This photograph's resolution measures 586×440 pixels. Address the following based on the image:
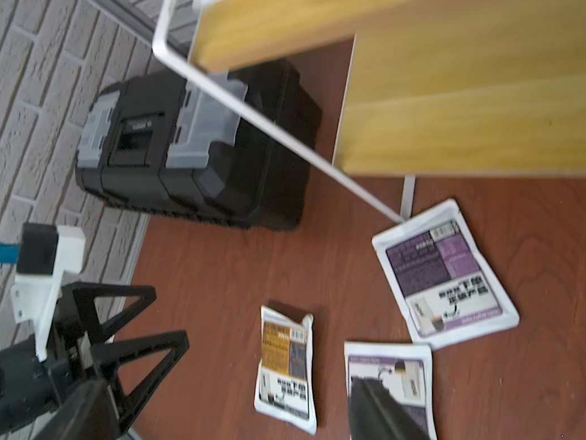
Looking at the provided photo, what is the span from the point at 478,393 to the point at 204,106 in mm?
398

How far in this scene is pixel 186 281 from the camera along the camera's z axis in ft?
2.141

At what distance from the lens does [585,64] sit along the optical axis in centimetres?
26.0

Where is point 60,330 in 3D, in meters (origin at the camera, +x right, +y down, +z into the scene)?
(-0.209, 0.092, 0.317)

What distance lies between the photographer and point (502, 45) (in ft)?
0.945

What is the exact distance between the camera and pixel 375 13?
14.9 cm

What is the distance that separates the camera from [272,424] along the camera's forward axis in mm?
503

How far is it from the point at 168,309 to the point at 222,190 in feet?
1.083

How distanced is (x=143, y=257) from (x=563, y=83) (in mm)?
689

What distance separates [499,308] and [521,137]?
0.187m

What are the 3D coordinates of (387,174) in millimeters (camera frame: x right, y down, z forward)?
(72, -36, 317)

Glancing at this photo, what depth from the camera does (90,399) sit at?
0.085 m

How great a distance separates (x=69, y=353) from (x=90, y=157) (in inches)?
16.43

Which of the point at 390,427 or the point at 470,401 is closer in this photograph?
the point at 390,427

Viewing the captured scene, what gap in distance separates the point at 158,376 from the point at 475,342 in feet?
0.992

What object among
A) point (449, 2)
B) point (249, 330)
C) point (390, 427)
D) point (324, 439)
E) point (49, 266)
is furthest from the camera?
point (249, 330)

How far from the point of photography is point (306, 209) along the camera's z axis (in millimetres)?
549

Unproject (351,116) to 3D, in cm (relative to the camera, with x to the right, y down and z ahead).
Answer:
(4.9, -8.7, 34.4)

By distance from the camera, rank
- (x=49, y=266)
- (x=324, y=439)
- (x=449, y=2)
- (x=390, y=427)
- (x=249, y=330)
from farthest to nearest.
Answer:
(x=249, y=330), (x=324, y=439), (x=49, y=266), (x=449, y=2), (x=390, y=427)

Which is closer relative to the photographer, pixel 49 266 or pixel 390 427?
pixel 390 427

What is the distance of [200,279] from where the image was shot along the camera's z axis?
2.079 ft

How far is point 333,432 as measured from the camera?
1.511ft
